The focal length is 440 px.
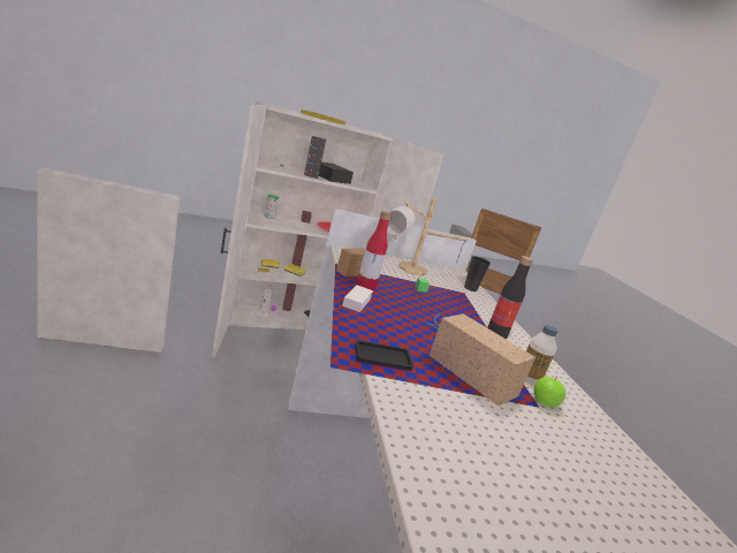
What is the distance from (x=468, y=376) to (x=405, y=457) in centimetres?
30.5

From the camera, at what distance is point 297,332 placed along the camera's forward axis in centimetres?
254.4

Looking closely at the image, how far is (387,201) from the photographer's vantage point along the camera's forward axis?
235.8 cm

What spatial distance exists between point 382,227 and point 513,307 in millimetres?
412

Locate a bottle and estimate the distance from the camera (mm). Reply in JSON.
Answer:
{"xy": [542, 353], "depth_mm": 984}

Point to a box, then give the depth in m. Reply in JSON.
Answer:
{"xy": [481, 358], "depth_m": 0.909}

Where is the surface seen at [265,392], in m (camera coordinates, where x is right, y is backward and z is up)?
(-0.462, -1.973, -0.519)

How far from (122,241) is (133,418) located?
71.3 centimetres

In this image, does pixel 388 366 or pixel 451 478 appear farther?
pixel 388 366

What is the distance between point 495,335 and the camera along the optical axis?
3.151 feet

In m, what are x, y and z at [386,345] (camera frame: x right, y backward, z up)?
(0.040, -0.985, -0.153)

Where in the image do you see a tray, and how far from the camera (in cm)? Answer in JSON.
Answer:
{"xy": [384, 355], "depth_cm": 95.3}

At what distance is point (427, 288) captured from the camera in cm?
139.9

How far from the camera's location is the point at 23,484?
4.260 feet

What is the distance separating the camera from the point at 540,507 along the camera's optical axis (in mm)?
658

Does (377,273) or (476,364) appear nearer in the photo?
(476,364)

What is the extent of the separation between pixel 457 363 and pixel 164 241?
1.421m

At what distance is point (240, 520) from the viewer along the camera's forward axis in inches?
53.93

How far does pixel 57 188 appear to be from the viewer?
1.705 m

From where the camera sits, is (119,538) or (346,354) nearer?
(346,354)
